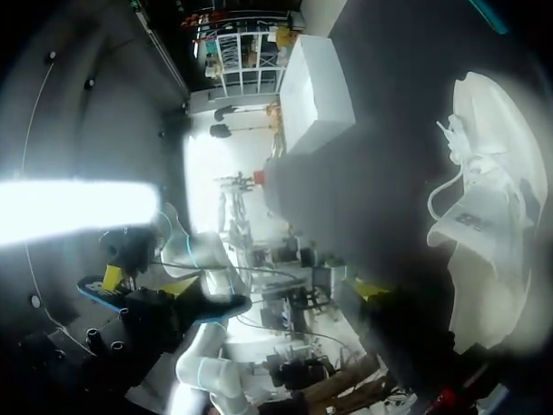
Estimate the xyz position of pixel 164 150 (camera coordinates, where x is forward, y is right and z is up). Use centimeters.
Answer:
(434.2, -296.9, 154.6)

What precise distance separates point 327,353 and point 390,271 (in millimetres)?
3610

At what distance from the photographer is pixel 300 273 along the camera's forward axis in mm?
2165

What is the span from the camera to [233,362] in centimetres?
42.4

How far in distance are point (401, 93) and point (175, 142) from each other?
5337 mm

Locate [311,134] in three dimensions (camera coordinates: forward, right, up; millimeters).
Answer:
(500, 96, 201)

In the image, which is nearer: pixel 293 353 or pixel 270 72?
pixel 293 353

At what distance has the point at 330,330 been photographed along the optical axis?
8.848 feet

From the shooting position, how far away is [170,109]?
4.201 metres

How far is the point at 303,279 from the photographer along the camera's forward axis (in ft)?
7.095

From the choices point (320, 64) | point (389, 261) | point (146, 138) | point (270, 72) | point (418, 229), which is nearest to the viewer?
point (418, 229)

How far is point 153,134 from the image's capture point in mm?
3633

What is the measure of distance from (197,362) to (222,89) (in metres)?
5.694

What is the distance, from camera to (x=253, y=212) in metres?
4.367

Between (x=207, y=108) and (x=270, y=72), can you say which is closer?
(x=270, y=72)

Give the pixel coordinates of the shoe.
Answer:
(493, 220)

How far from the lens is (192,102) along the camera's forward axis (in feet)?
14.660

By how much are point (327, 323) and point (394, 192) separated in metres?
3.339
